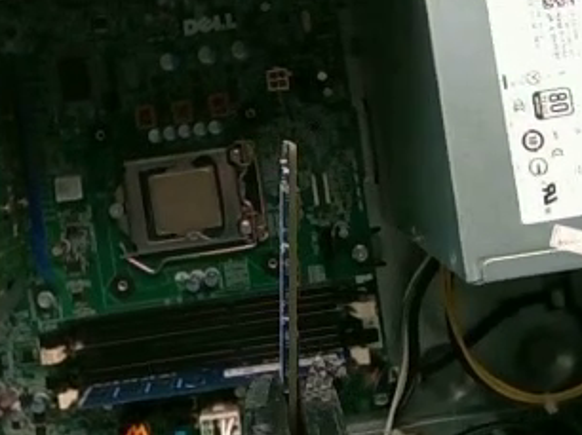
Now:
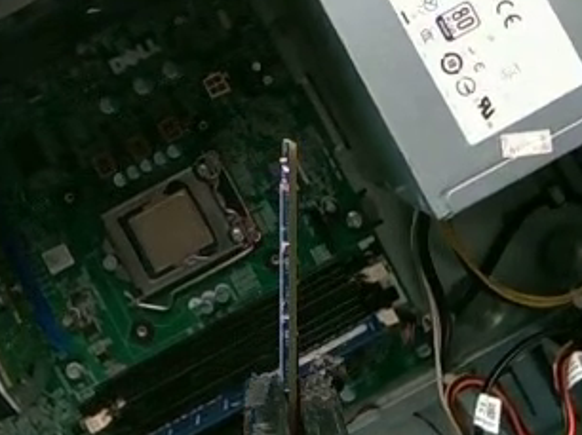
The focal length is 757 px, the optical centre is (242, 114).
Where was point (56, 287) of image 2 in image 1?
[56, 215]
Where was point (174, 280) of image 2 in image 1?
[170, 248]
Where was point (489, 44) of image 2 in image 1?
[574, 135]
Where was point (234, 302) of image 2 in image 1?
[219, 290]
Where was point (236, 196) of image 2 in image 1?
[258, 191]
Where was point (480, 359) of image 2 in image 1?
[430, 427]
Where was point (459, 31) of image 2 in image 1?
[550, 113]
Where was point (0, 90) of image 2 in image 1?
[72, 11]
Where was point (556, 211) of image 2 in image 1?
[550, 314]
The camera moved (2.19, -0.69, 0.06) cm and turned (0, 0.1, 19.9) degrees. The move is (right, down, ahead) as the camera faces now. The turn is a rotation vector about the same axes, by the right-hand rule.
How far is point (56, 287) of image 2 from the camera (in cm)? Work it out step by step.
Same point in image 1: (56, 215)
Lens distortion: small
With the camera's turn undone = (56, 215) rotated by (0, -0.1, -19.9) degrees = (100, 273)
Disparity in x = 100 − 56 = 44 px
Pixels from centre = 100 − 242 = -142 px
Depth = (focal length × move right − pixels from centre × move ahead) / disparity = (757 × 2.19 − (-142) × 0.06) / 44 = (1657.83 − (-8.52)) / 44 = 1666.35 / 44 = 37.9 cm
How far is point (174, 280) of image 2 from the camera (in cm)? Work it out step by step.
Same point in image 1: (170, 248)
Lens distortion: small
With the camera's turn undone = (170, 248) rotated by (0, -0.1, -19.9) degrees = (219, 265)
Disparity in x = 219 − 174 = 45 px
Pixels from centre = 219 − 242 = -23 px
Depth = (focal length × move right − pixels from centre × move ahead) / disparity = (757 × 2.19 − (-23) × 0.06) / 45 = (1657.83 − (-1.38)) / 45 = 1659.21 / 45 = 36.9 cm
